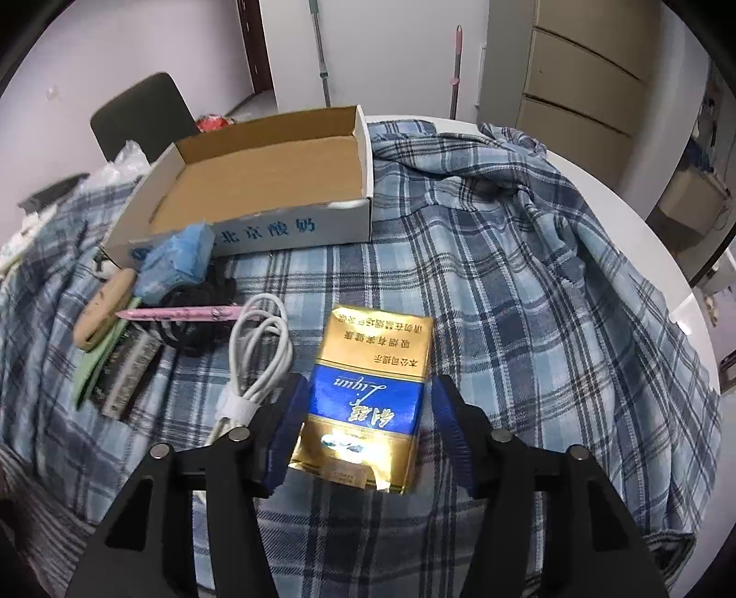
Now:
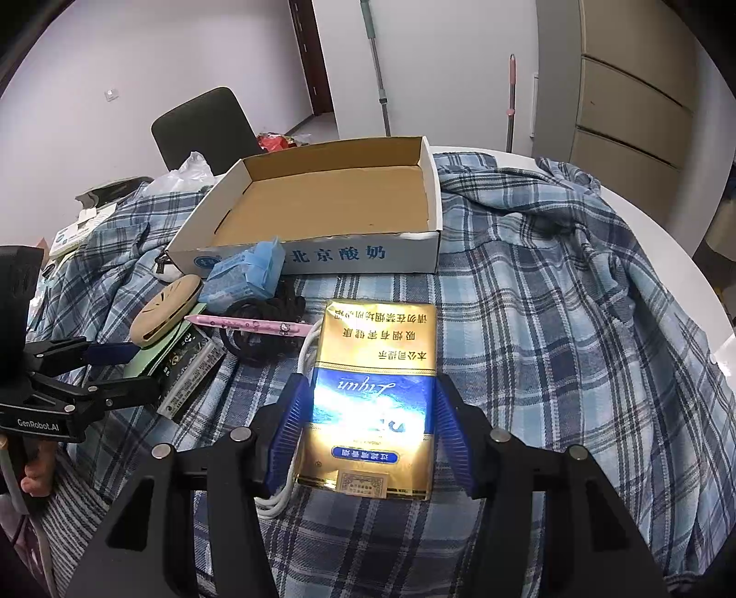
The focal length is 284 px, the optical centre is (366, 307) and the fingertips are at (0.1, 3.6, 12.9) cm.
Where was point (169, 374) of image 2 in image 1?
[109, 372]
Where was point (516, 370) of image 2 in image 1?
[460, 337]
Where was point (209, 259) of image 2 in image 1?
[142, 250]
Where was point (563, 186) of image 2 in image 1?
[505, 149]
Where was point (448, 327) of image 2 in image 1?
[385, 296]
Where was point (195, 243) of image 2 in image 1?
[130, 235]
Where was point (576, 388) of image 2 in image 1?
[527, 352]
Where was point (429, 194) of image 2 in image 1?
[363, 162]
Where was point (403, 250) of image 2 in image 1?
[334, 221]
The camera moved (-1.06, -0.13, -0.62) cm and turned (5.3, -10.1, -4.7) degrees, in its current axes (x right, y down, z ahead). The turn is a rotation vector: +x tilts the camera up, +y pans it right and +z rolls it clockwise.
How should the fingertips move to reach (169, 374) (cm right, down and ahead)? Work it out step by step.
In image 1: (109, 372)
Lens distortion: too large to triangulate
Depth by eye ≈ 15.1 cm
Right of the camera ≈ -13.1 cm
Down from the camera ≈ 4.5 cm
From the fingertips = (right, down, depth) - fingertips = (-13.1, 4.5, 15.1) - (0.1, 3.6, 12.9) = (-13.2, 0.9, 2.2) cm
If I closed now, would that point be between the fingertips? no
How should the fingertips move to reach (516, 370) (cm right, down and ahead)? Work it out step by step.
In image 1: (460, 337)
Lens distortion: too large to triangulate
Depth by eye ≈ 14.1 cm
Right of the camera ≈ 8.4 cm
Down from the camera ≈ 3.6 cm
From the fingertips = (right, down, depth) - fingertips = (8.4, 3.6, 14.1) - (0.1, 3.6, 12.9) = (8.3, 0.0, 1.2) cm
If I closed now, would that point be between the fingertips? no
